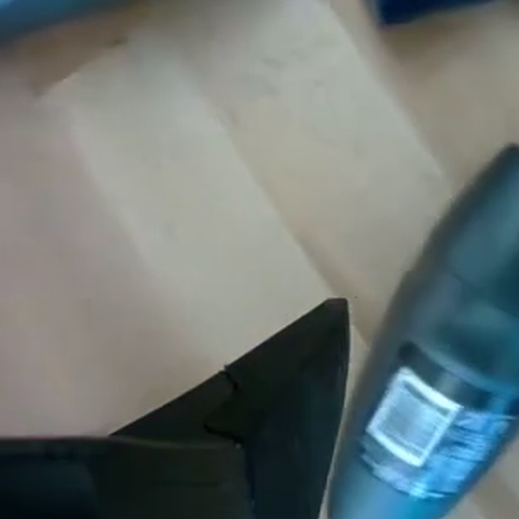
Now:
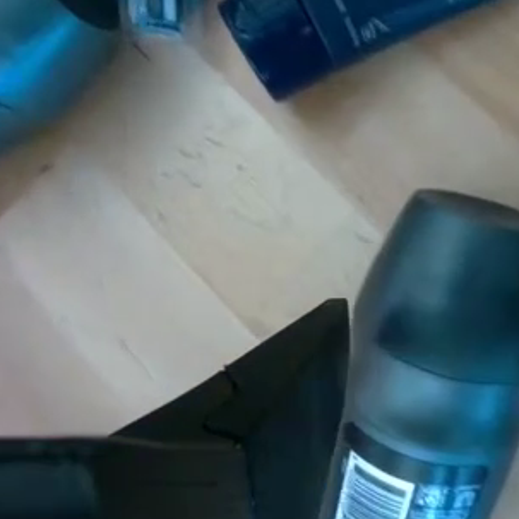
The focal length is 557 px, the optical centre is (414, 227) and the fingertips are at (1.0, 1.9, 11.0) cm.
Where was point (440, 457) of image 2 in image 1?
[484, 383]
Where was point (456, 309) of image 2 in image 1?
out of view
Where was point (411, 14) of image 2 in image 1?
out of view
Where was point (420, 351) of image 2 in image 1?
[486, 284]
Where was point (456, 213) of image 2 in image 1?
out of view
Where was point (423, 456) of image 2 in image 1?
[470, 379]
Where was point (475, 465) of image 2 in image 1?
[515, 396]
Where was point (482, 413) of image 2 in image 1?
out of view
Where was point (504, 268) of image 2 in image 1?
out of view
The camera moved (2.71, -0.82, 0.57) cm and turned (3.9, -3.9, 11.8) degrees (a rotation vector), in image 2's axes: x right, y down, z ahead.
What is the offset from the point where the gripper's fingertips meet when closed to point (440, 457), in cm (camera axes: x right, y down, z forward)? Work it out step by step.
Match in image 1: (484, 383)
Lens distortion: small
Without the rotation = (484, 383) rotated by (-3.9, 3.9, -11.8) degrees = (560, 404)
Parallax in x = 560 − 440 = 120 px
Pixels from centre = 560 − 414 = 146 px
Depth = (focal length × move right − pixels from centre × move ahead) ÷ parallax = (557 × 2.71 − 146 × 0.57) ÷ 120 = (1509.47 − 83.22) ÷ 120 = 1426.25 ÷ 120 = 11.9 cm
Right of the camera = (x − centre x) × depth ÷ focal length = (440 − 414) × 11.9 ÷ 557 = 0.6 cm
Down from the camera = (y − centre y) × depth ÷ focal length = (457 − 227) × 11.9 ÷ 557 = 4.9 cm
Offset = (right, down, depth) − fingertips = (0.6, 4.9, 11.9) − (1.0, 1.9, 11.0) = (-0.4, 3.0, 0.9) cm
Is that point where the fingertips would close? no
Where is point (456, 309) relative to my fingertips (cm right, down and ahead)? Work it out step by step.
Match in image 1: out of view, so can't triangulate
Estimated depth ≈ 11.1 cm
Right of the camera = (x − centre x) × depth ÷ focal length = (456 − 414) × 11.1 ÷ 557 = 0.8 cm
Down from the camera = (y − centre y) × depth ÷ focal length = (309 − 227) × 11.1 ÷ 557 = 1.6 cm
Offset = (right, down, depth) − fingertips = (0.8, 1.6, 11.1) − (1.0, 1.9, 11.0) = (-0.2, -0.3, 0.1) cm
Is that point where the fingertips would close? yes
